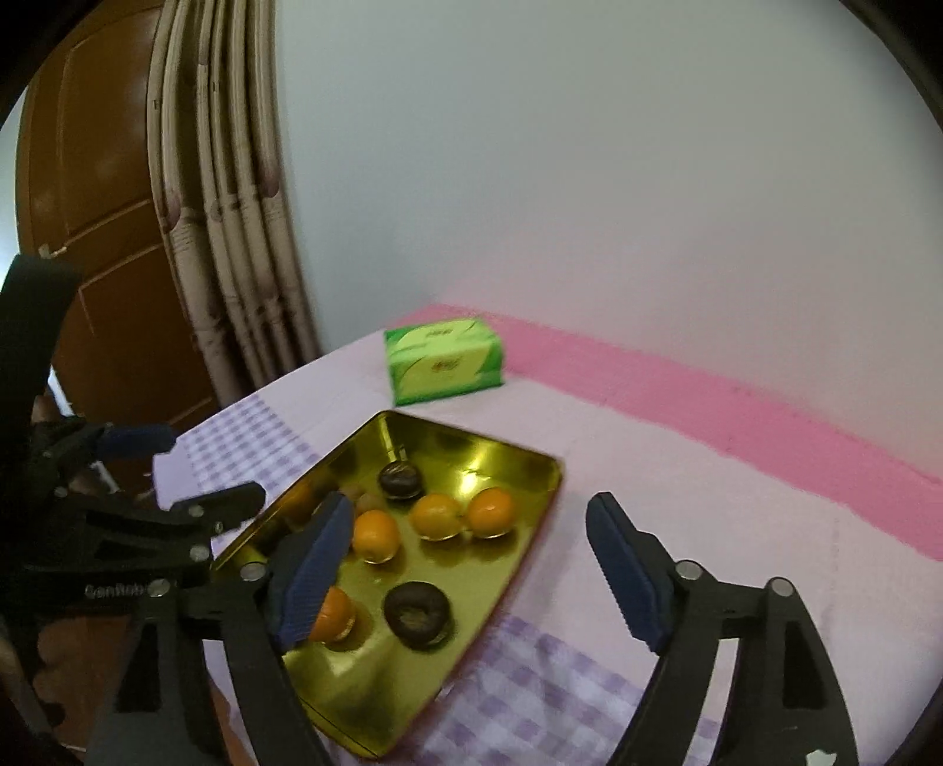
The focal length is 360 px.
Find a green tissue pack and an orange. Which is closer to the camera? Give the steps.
Green tissue pack: pixel (437, 360), depth ~ 40.1 cm
Orange: pixel (375, 528), depth ~ 24.0 cm
Depths: 24.0 < 40.1
Closer to the camera: orange
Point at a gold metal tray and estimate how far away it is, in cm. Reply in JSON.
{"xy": [361, 690], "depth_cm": 16.5}
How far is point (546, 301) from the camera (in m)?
0.551
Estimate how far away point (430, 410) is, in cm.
41.1
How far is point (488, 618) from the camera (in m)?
0.165
